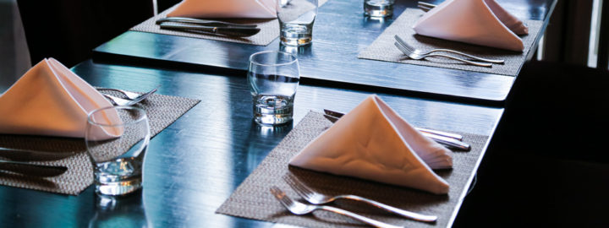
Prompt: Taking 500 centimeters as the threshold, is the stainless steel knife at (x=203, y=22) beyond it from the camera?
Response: Nope.

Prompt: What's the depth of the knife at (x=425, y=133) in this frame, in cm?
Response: Approximately 160.5 centimeters.

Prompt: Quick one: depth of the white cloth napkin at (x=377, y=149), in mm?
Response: Approximately 1491 millimeters.

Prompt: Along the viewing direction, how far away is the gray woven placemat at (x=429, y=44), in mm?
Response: Approximately 2053 millimeters.

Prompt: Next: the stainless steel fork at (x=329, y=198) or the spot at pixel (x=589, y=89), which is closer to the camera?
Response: The stainless steel fork at (x=329, y=198).

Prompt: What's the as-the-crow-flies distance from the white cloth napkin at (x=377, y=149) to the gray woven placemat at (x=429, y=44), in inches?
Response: Approximately 23.9 inches.

